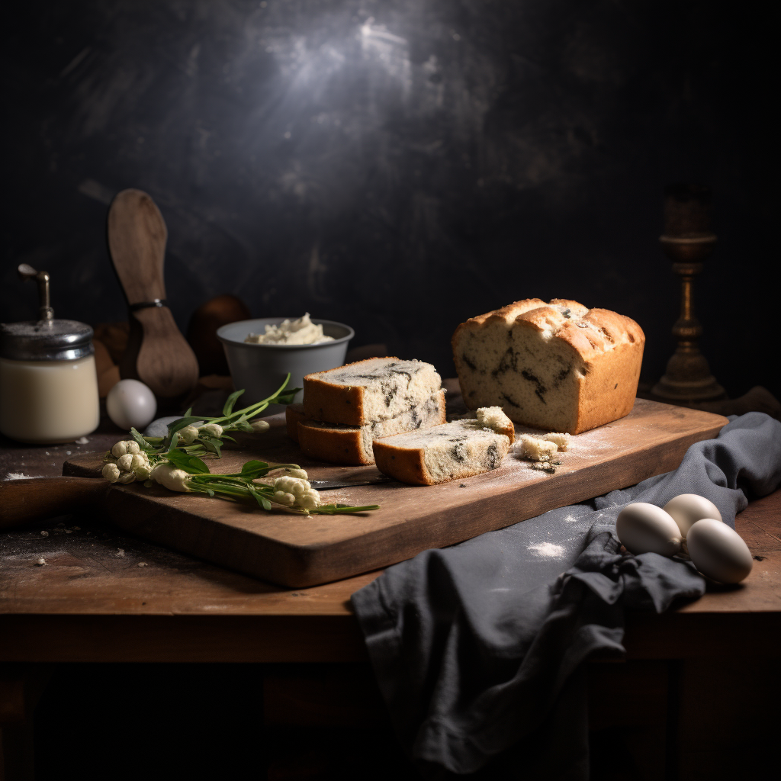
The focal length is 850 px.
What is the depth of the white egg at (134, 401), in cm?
292.6
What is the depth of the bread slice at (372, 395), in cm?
243.4
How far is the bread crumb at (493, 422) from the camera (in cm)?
233.6
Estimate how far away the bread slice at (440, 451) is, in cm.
217.8
